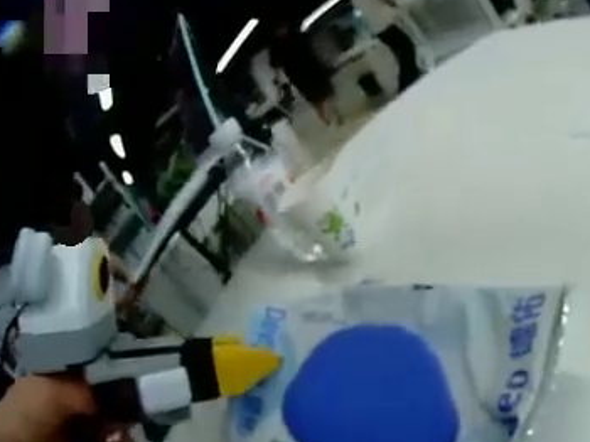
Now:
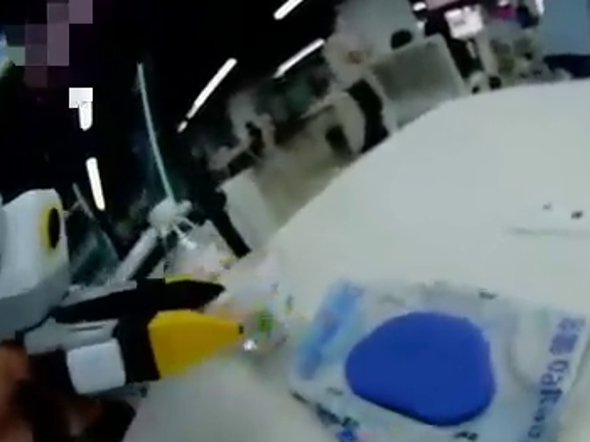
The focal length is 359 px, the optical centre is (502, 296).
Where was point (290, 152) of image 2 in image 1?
[322, 102]
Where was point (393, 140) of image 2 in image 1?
[438, 71]
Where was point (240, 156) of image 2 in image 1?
[270, 110]
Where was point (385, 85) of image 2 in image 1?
[419, 26]
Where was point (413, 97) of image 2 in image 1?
[448, 36]
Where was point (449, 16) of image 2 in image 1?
out of view
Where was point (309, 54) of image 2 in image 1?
[333, 6]
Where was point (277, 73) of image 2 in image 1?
[302, 27]
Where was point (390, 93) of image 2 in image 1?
[424, 33]
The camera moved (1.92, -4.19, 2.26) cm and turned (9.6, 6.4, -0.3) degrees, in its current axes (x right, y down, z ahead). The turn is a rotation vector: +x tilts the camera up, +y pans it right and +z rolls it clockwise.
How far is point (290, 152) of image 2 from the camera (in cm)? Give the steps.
Same point in image 1: (322, 102)
Lens distortion: too large to triangulate
Depth ≈ 390.8 cm
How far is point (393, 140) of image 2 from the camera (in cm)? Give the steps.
Same point in image 1: (438, 71)
Lens distortion: too large to triangulate
Depth ≈ 70.2 cm
